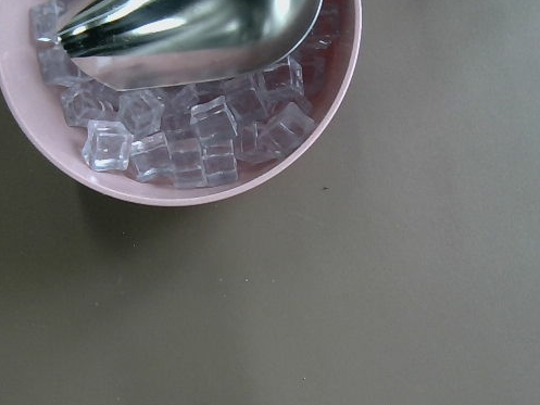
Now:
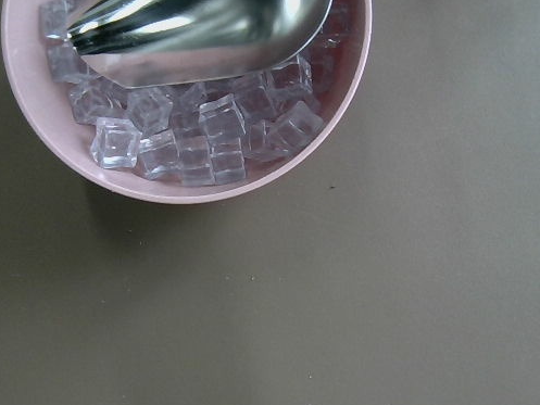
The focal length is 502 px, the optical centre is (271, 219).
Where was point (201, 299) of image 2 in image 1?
[195, 301]
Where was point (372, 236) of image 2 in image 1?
[365, 236]
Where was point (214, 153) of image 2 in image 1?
[206, 155]
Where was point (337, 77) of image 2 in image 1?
[328, 78]
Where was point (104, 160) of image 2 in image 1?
[96, 162]
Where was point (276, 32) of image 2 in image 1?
[266, 33]
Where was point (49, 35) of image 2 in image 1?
[40, 38]
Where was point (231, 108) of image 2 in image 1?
[223, 109]
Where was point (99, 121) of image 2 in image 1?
[90, 123]
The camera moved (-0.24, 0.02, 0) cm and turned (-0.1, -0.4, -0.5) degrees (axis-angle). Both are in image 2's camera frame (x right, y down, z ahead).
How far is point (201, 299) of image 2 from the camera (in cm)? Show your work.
Same point in image 1: (195, 301)
Lens distortion: small
Without the rotation = (195, 301) rotated by (0.1, 0.4, 0.5) degrees = (198, 299)
Shift in x = 198 - 201 = -3 px, too small to triangulate
Depth ≈ 35.0 cm
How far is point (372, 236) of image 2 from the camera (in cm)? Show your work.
Same point in image 1: (365, 236)
Lens distortion: small
Without the rotation = (365, 236) rotated by (0.1, 0.4, 0.5) degrees = (368, 236)
Shift in x = 368 - 372 = -4 px, too small to triangulate
Depth ≈ 34.7 cm
